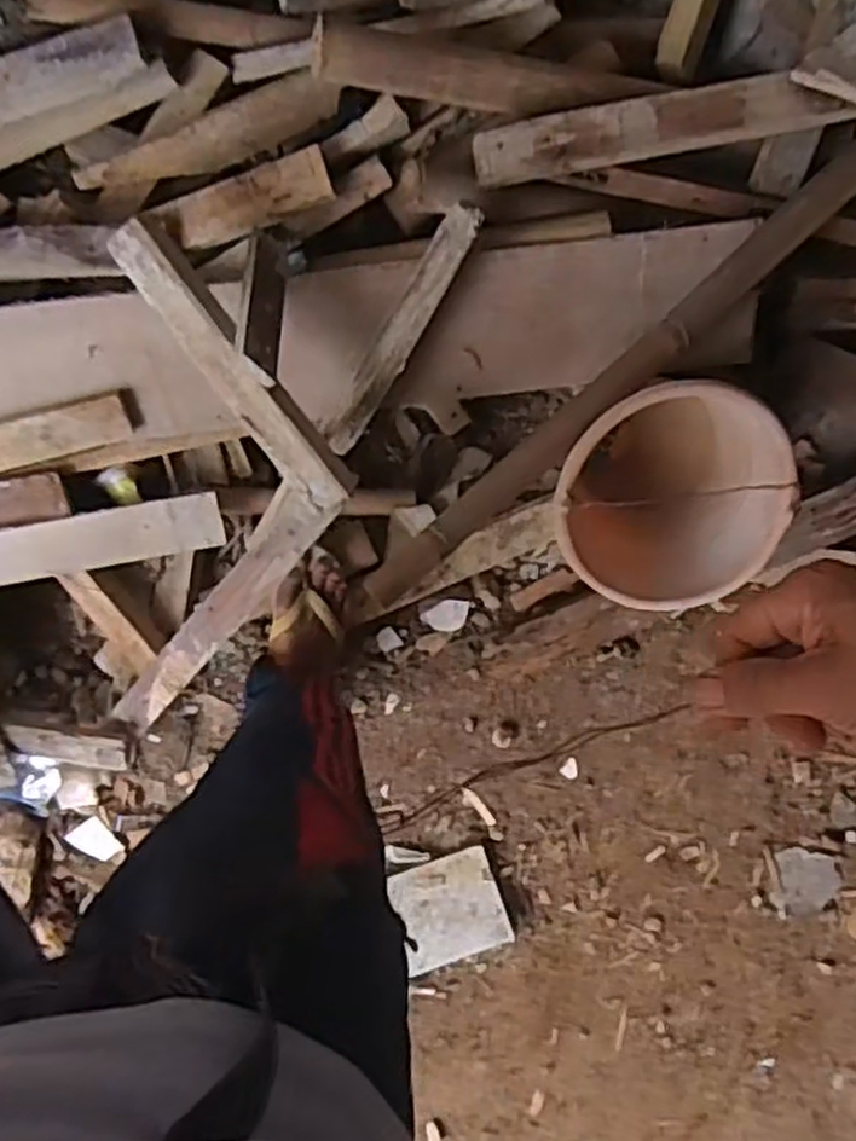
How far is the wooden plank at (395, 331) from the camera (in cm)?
101.9
